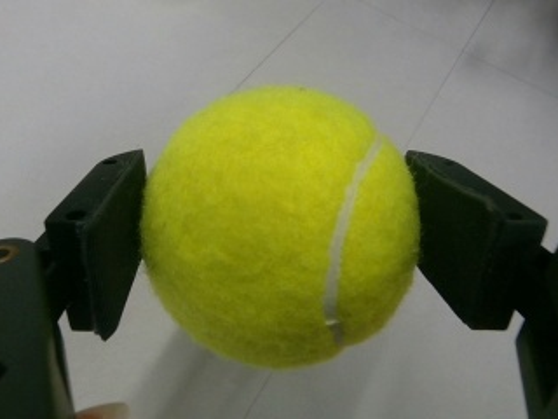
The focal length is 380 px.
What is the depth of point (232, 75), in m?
0.208
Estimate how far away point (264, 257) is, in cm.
7.7
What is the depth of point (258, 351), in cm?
8.6
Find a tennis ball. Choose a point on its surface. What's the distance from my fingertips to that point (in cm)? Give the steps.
Where the fingertips would meet: at (265, 193), depth ~ 10.8 cm
Tennis ball: at (281, 215), depth ~ 7.5 cm
Ahead = object depth - fingertip depth = 7.5 - 10.8 = -3.3 cm
Right of the fingertips ~ 0.2 cm
Down from the fingertips ~ 0.6 cm
Total distance = sqrt(ahead**2 + right**2 + down**2) = sqrt((-3.3)**2 + 0.2**2 + 0.6**2) = 3.4 cm
